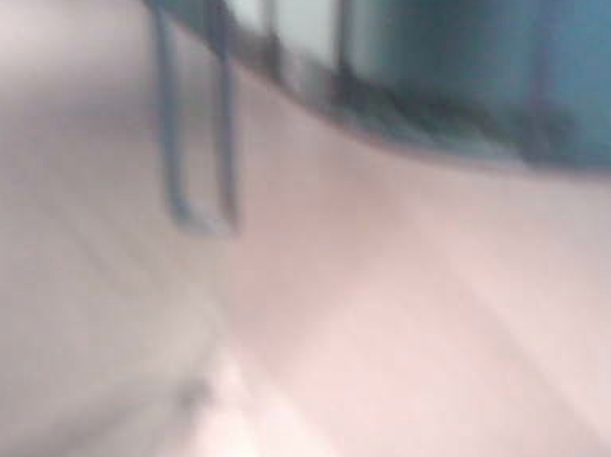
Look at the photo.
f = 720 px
The pale floor seen at (504, 381) sits 5.4 feet from the camera.
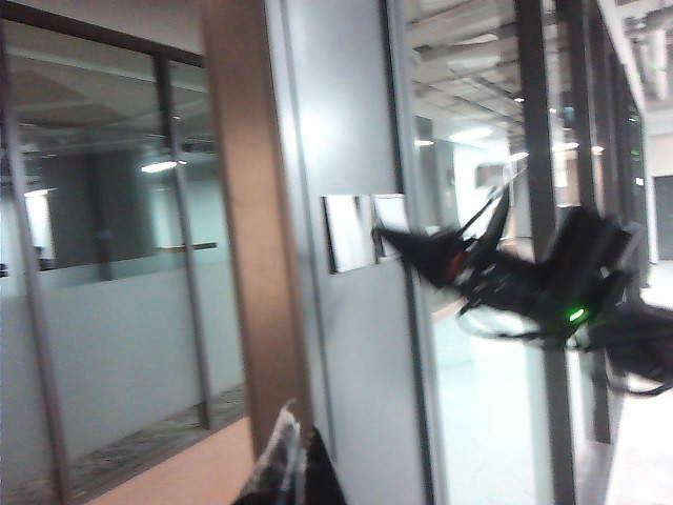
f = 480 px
The grey wall panel seen at (352, 347) sits 2.0 feet from the camera.
